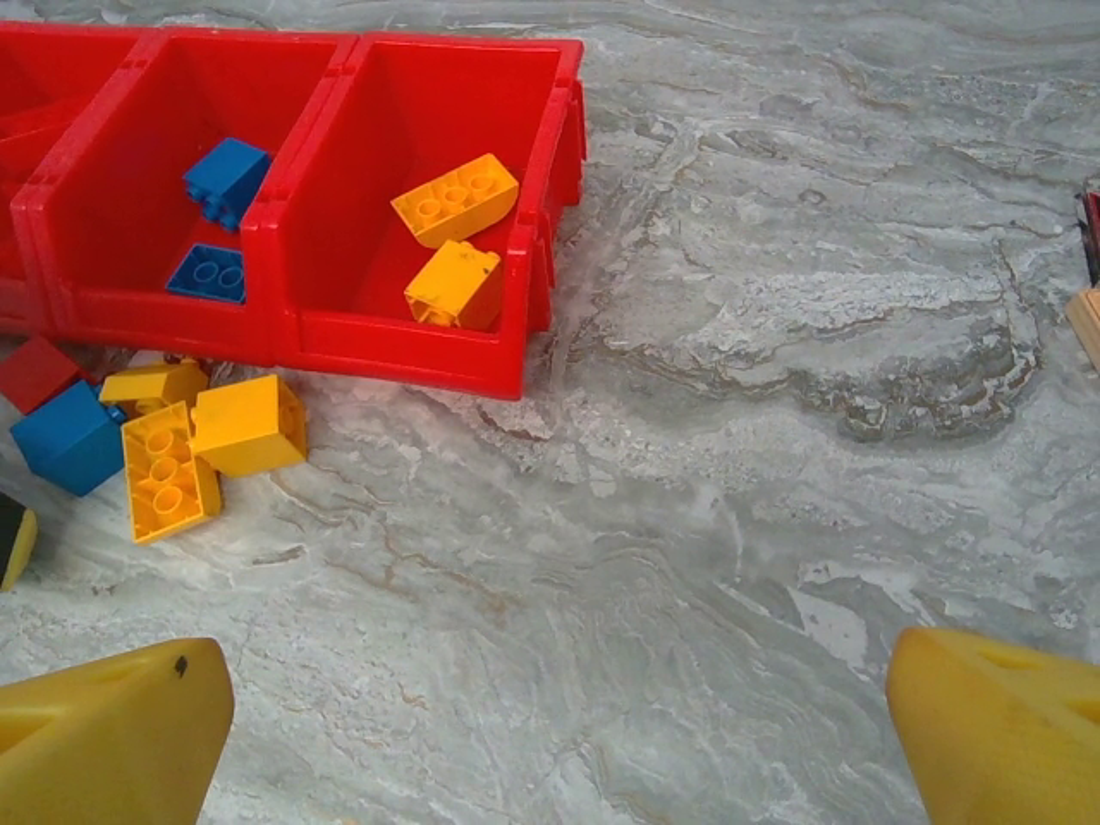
Treating the image as a 2D array with row 0 at the bottom, is the yellow lego near column 464, row 201 in a higher-numbered row than the blue brick near column 71, row 439?
A) yes
B) no
=> A
If a visual-servo error is the yellow lego near column 464, row 201's pixel position minus the blue brick near column 71, row 439's, does the x part of that error point right or left?
A) right
B) left
=> A
With y measured downward from the top of the image, whose center has the lower y number, the yellow lego near column 464, row 201 or the red lego near column 36, row 370?
A) the red lego
B) the yellow lego
=> B
To crop away whatever lies beyond the yellow lego near column 464, row 201, on the side opposite the red lego near column 36, row 370, which edge of the image would you trim, left or right?
A) right
B) left
=> A
If the photo were mistakenly rotated 180 degrees and then flipped top-to-bottom, which side of centre would the red lego near column 36, row 370 be on, right or left?
A) right
B) left
=> A
